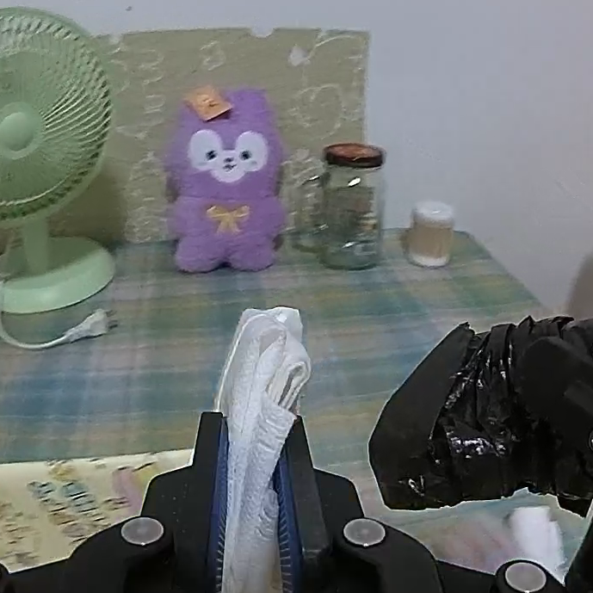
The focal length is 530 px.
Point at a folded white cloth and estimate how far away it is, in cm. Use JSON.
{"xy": [262, 386], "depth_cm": 11.3}
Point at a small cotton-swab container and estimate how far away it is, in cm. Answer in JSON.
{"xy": [431, 232], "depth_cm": 61.9}
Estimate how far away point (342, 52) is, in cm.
62.2
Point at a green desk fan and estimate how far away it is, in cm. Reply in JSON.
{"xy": [10, 152], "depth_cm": 43.4}
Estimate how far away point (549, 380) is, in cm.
10.7
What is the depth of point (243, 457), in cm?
10.5
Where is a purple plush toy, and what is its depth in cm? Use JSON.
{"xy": [227, 188], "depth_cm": 59.3}
